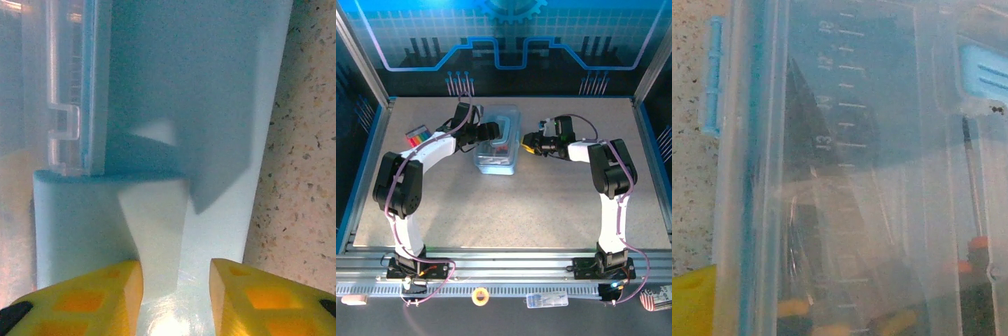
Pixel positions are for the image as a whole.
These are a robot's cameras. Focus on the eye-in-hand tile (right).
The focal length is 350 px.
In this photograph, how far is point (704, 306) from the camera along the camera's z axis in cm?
8.2

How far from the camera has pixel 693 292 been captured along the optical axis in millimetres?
81

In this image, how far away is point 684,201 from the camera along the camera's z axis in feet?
0.59

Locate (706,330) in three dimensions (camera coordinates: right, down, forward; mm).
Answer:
(-31, 37, 83)

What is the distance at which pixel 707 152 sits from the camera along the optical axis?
18.9 cm

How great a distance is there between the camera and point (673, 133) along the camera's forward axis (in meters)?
0.19

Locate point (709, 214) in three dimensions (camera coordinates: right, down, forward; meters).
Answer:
(-0.066, 0.023, 0.184)

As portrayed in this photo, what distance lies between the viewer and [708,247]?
0.18 meters

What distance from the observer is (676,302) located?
2.99 inches

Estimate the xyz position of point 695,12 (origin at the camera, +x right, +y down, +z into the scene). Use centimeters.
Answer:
(-8.1, -8.8, 20.1)

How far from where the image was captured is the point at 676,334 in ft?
0.24

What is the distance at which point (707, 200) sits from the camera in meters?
0.18
